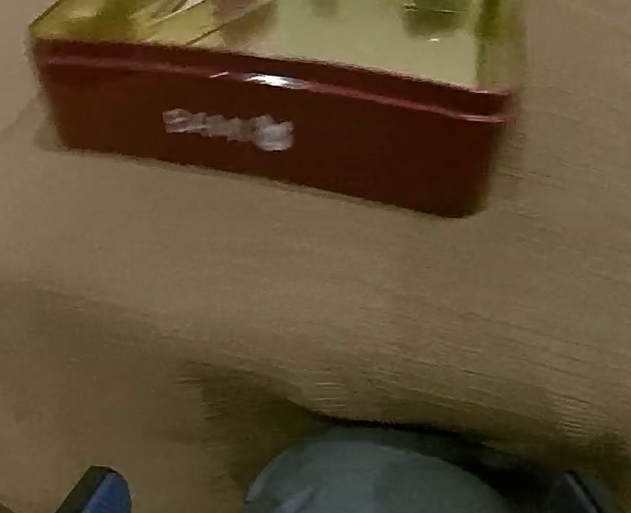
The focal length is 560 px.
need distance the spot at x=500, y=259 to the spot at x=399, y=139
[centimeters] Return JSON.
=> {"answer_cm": 5.5}
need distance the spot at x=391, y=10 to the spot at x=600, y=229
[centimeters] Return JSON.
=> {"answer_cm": 16.6}
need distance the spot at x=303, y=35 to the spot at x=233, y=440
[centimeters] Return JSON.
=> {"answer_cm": 19.2}
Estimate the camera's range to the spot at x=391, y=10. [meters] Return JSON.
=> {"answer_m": 0.280}
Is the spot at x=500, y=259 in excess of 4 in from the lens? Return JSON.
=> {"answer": true}
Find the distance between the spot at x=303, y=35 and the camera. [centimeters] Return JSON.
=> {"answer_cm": 26.3}
